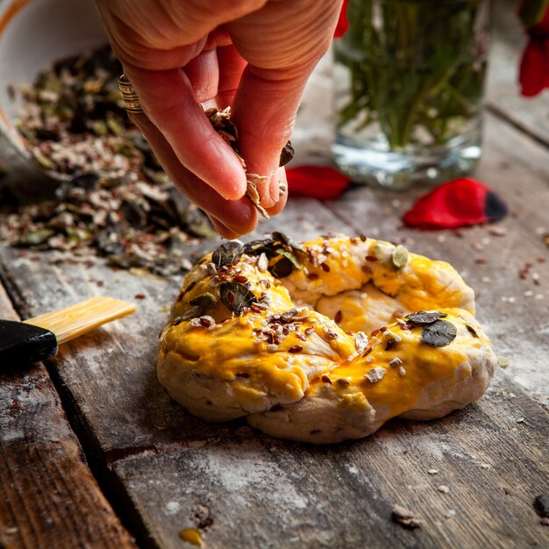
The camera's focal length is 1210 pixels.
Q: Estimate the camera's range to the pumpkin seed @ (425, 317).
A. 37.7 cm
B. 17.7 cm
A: A. 37.7 cm
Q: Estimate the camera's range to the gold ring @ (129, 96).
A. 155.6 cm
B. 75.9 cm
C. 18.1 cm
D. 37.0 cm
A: D. 37.0 cm
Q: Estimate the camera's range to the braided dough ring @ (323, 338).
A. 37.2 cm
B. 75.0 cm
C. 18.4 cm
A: A. 37.2 cm
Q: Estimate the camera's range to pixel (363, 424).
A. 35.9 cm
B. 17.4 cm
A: A. 35.9 cm
